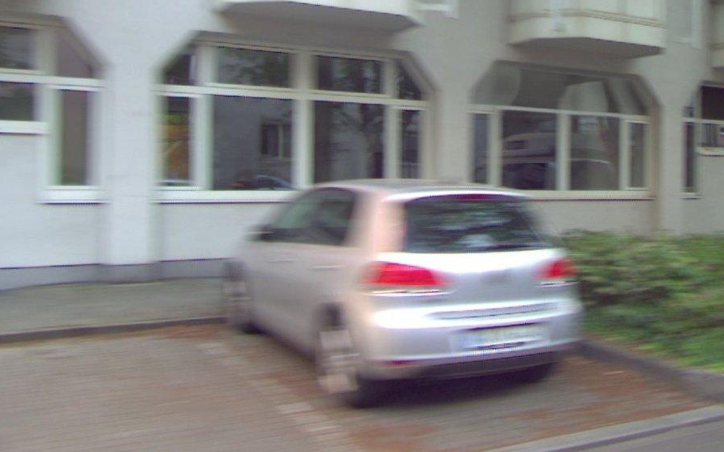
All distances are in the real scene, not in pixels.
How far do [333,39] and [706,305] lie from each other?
672cm

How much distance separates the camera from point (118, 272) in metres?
10.1

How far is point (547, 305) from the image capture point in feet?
17.8

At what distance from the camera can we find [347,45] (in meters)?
11.5

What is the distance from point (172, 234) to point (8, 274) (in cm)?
190

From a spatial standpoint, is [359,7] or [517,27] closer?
[359,7]

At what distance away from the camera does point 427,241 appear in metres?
5.04

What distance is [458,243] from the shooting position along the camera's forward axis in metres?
5.23

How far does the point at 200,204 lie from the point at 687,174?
9.19 m

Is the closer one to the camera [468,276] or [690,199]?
[468,276]

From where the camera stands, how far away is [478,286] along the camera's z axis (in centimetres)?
519

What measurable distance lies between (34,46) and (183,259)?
307 cm

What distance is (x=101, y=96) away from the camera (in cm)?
1007

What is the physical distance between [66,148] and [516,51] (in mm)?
6859

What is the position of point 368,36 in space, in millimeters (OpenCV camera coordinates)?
(101, -2609, 11339)

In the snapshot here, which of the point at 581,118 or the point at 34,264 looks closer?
the point at 34,264

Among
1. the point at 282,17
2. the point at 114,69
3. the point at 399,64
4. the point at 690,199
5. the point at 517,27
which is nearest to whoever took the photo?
the point at 114,69

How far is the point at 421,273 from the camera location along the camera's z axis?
5148 mm

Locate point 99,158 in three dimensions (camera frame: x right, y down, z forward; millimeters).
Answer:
(-3199, -811, 10109)

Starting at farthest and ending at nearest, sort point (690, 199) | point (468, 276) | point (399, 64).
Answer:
point (690, 199) → point (399, 64) → point (468, 276)

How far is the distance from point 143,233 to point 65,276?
1.02 metres

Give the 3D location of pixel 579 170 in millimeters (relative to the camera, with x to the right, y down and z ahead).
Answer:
(4320, -1040, 15461)

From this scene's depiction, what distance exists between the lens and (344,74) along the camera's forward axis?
49.9ft
